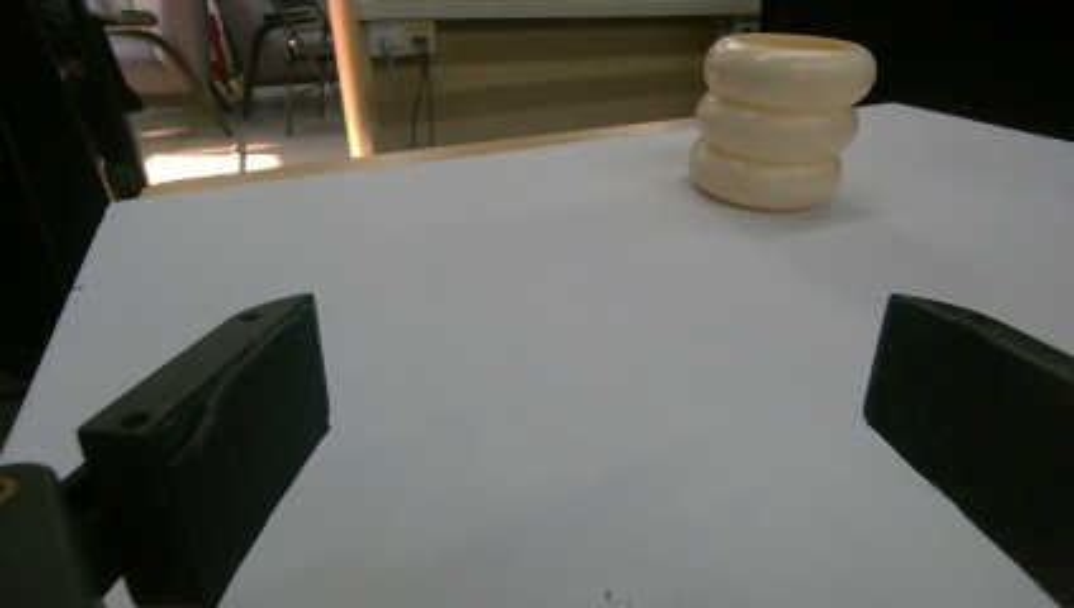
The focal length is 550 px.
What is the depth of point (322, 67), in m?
3.021
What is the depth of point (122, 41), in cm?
257.9
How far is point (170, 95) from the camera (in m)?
2.795
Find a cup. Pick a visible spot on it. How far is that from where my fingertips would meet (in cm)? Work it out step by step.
Where the fingertips would meet: pixel (585, 313), depth: about 11.2 cm
Cup: pixel (789, 82), depth: about 32.2 cm
Forward = object depth - fingertip depth = 32.2 - 11.2 = 21.0 cm
Right of the fingertips: about 13.9 cm
Down from the fingertips: about -13.3 cm
Straight-line distance = sqrt(forward^2 + right^2 + down^2) = sqrt(21.0^2 + 13.9^2 + (-13.3)^2) = 28.5 cm
